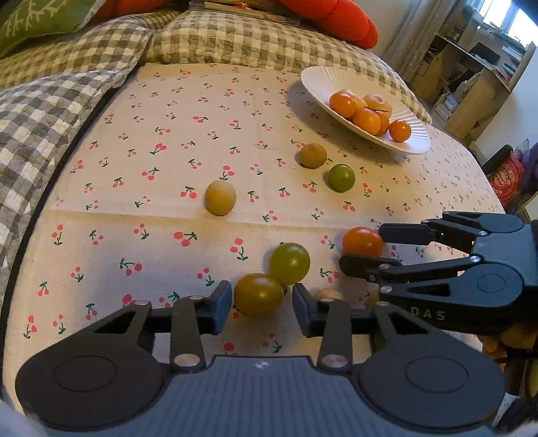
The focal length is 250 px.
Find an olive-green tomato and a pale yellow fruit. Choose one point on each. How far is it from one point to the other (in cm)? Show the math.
Olive-green tomato: at (290, 258), depth: about 17.1 cm
Pale yellow fruit: at (219, 193), depth: about 19.0 cm
Offset across the image: about 7.1 cm
Depth offset = 19.0 - 17.1 = 1.9 cm
Distance = sqrt(offset across the image^2 + depth offset^2) = sqrt(7.1^2 + 1.9^2) = 7.3 cm
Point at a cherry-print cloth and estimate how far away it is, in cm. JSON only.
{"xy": [126, 229], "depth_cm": 17.7}
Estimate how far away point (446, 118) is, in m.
1.465
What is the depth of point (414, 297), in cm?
10.8
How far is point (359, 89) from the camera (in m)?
0.352
